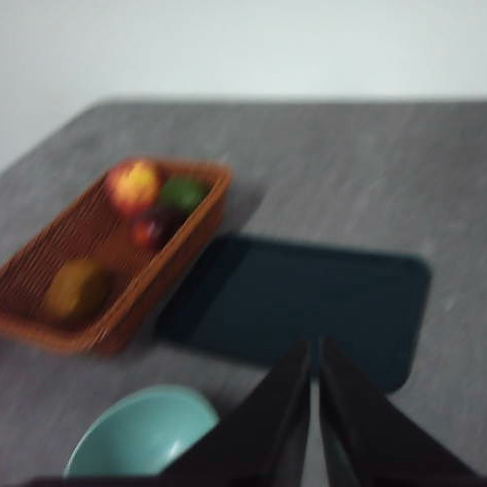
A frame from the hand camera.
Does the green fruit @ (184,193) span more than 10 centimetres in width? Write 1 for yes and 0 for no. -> 0
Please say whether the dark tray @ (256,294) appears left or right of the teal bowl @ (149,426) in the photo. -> right
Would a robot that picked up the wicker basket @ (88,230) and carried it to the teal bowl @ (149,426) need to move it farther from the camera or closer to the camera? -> closer
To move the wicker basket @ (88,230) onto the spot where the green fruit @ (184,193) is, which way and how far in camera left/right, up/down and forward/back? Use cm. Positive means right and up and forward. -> (13, 4, -4)
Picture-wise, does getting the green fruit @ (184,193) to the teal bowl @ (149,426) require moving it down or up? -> down
